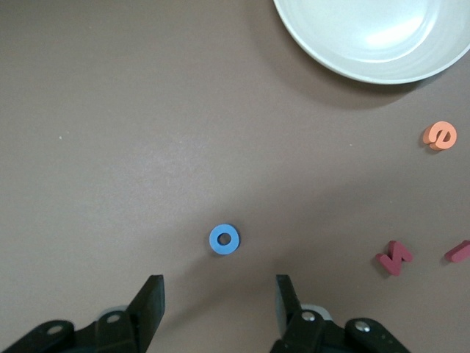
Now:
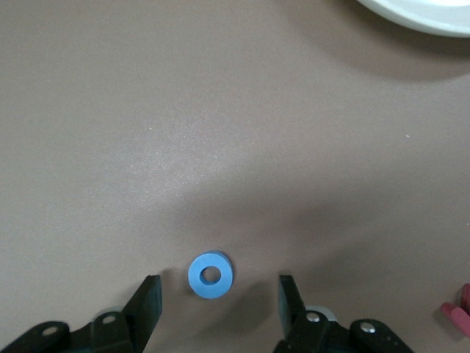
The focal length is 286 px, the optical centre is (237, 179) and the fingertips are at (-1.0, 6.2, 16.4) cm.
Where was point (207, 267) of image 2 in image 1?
[222, 234]
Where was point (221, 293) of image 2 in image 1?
[232, 250]
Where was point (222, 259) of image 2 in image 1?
[232, 227]
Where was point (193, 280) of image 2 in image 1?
[213, 242]
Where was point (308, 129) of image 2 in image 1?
[286, 141]
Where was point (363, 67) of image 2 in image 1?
[321, 100]
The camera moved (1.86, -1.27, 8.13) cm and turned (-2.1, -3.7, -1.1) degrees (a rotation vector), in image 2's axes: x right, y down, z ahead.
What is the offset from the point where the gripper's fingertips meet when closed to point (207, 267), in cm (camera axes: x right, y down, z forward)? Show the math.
In image 1: (222, 234)
Lens distortion: small
Corrected for the turn = (222, 234) rotated by (2.1, 3.7, 1.1) degrees = (240, 223)
Parallax in y = 223 - 267 = -44 px
Pixels from centre = 223 - 179 = 44 px
Depth = (focal length * move down - pixels from centre * move ahead) / parallax = (286 * (-1.27) - 44 * 8.13) / (-44) = (-363.22 - 357.72) / (-44) = -720.94 / (-44) = 16.4 cm
Right of the camera = (x - centre x) * depth / focal length = (207 - 237) * 16.4 / 286 = -1.7 cm
Down from the camera = (y - centre y) * depth / focal length = (267 - 179) * 16.4 / 286 = 5.0 cm
From the fingertips = (right, down, depth) - fingertips = (-1.7, 5.0, 16.4) - (-1.0, 6.2, 16.4) = (-0.7, -1.2, 0.0) cm
Between the fingers? maybe
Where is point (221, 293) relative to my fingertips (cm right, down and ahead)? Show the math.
In image 1: (232, 250)
Lens distortion: small
Corrected for the turn = (232, 250) rotated by (2.1, 3.7, 1.1) degrees = (249, 239)
Parallax in y = 239 - 293 = -54 px
Pixels from centre = 239 - 179 = 60 px
Depth = (focal length * move down - pixels from centre * move ahead) / parallax = (286 * (-1.27) - 60 * 8.13) / (-54) = (-363.22 - 487.8) / (-54) = -851.02 / (-54) = 15.8 cm
Right of the camera = (x - centre x) * depth / focal length = (221 - 237) * 15.8 / 286 = -0.9 cm
Down from the camera = (y - centre y) * depth / focal length = (293 - 179) * 15.8 / 286 = 6.3 cm
From the fingertips = (right, down, depth) - fingertips = (-0.9, 6.3, 15.8) - (-1.0, 6.2, 16.4) = (0.1, 0.1, -0.6) cm
Between the fingers? yes
